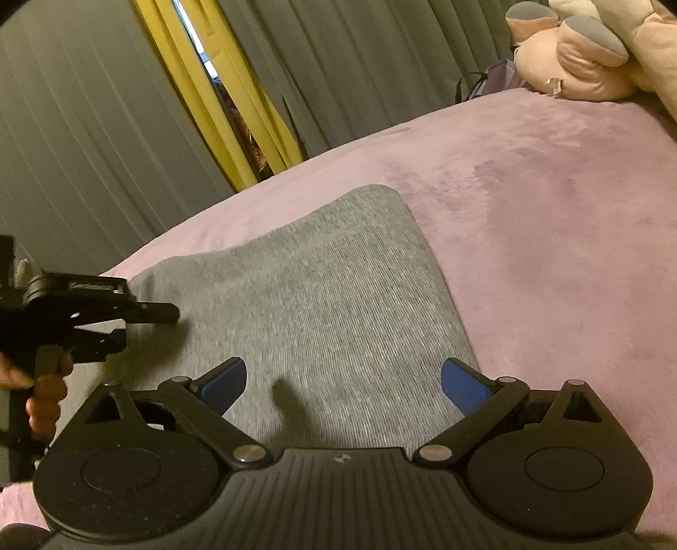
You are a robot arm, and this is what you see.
Straight-line distance, the pink cover seen at x=550, y=212 to the yellow strip seen at x=205, y=97? Answer in a sentence. Answer: The segment joining the pink cover seen at x=550, y=212 and the yellow strip seen at x=205, y=97 has a length of 45.5 inches.
depth of the point at x=188, y=177
Answer in a sentence. Answer: The point at x=188, y=177 appears at a camera distance of 43.1 inches.
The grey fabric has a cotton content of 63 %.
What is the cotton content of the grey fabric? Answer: 63 %
Which object lies further away from the lens, the point at x=444, y=273 or the point at x=526, y=306? Answer in a sentence. Answer: Of the point at x=444, y=273 and the point at x=526, y=306, the one with the larger depth is the point at x=444, y=273.
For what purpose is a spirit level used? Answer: A spirit level is used to check whether a surface is horizontal or vertical.
More than 22 inches between the camera and the yellow strip seen at x=205, y=97? Answer: Yes
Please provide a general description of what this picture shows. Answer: A grey piece of fabric lies on a pink, bed-like surface in front of grey and yellow curtains, with a black gripper in the foreground, a hand holding a black device at the left, and what appears to be a plush toy at the upper right.
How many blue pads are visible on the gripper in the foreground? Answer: There are two blue pads visible.
